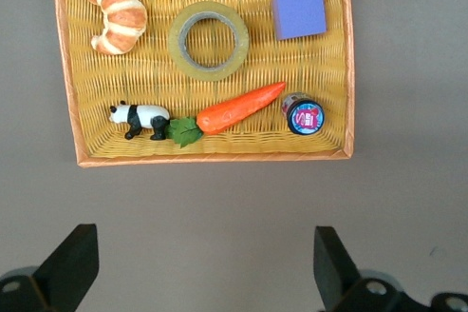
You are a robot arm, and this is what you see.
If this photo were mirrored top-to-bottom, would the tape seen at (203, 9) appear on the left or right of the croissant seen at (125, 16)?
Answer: right
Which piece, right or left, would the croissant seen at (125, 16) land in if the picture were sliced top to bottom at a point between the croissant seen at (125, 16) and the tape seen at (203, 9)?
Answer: left
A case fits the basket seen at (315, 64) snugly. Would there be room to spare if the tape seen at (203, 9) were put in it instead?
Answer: yes
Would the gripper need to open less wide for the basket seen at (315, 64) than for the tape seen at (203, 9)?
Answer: no
